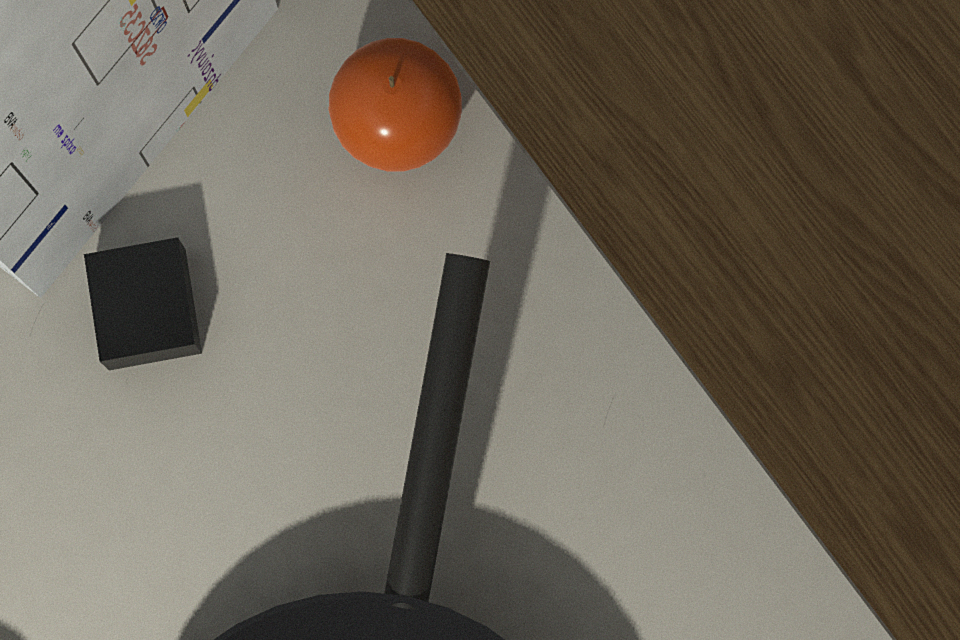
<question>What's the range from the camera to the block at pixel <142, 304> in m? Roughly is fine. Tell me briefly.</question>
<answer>The depth of the block at pixel <142, 304> is 0.97 metres.</answer>
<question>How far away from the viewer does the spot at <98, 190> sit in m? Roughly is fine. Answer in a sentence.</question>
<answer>The camera sees the spot at <98, 190> at a depth of 0.97 metres.</answer>
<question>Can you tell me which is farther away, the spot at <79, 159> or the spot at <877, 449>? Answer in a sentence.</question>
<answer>Of the spot at <79, 159> and the spot at <877, 449>, the one sitting further away is the spot at <877, 449>.</answer>
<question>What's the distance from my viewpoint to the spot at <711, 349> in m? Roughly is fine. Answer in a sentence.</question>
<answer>Relative to the camera, the spot at <711, 349> sits at a depth of 1.79 metres.</answer>
